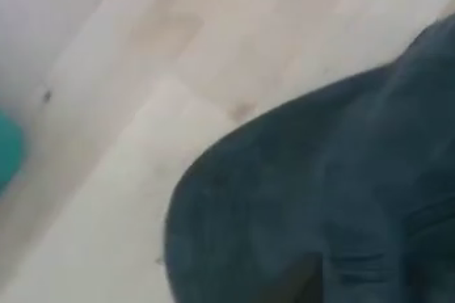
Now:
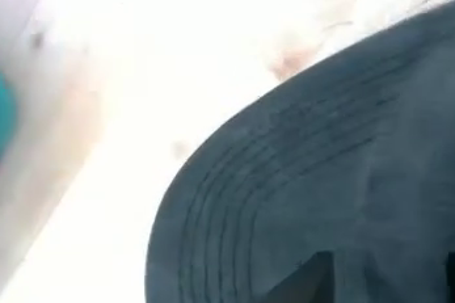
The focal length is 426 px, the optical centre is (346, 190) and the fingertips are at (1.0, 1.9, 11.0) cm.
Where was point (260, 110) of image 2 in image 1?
[242, 133]
